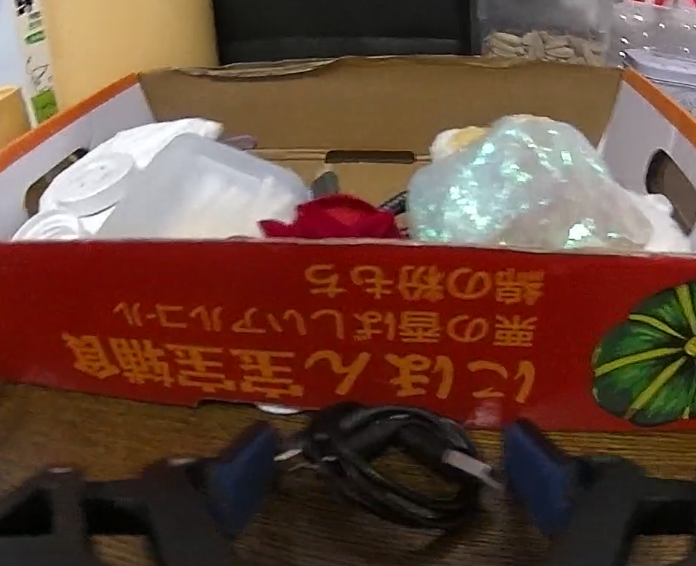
Question: Which one is less deep in the scene, the point at (x=363, y=539) or the point at (x=411, y=61)?
Answer: From the camera's viewpoint, the closer of the point at (x=363, y=539) and the point at (x=411, y=61) is the point at (x=363, y=539).

Question: Tell me how far into the scene the point at (x=183, y=324) sits, measured from the camera.
Answer: Measured from the camera, the point at (x=183, y=324) is 15.8 cm away.

Question: How far is the point at (x=363, y=539) from the point at (x=690, y=99)?
Answer: The actual distance between the point at (x=363, y=539) and the point at (x=690, y=99) is close to 40.1 cm.

Question: Report the depth value at the point at (x=26, y=508).
Answer: From the lens, the point at (x=26, y=508) is about 7.4 cm away.

Question: Nearer to camera: the point at (x=690, y=99), or the point at (x=592, y=435)?
Answer: Between the point at (x=690, y=99) and the point at (x=592, y=435), the one more in the foreground is the point at (x=592, y=435).

Question: Guess how far the point at (x=527, y=323) is from the lens.
Answer: The point at (x=527, y=323) has a depth from the camera of 13.8 cm.

Question: what is distance between the point at (x=527, y=323) and the point at (x=592, y=435)
Answer: The vector from the point at (x=527, y=323) to the point at (x=592, y=435) has a length of 5.4 cm.

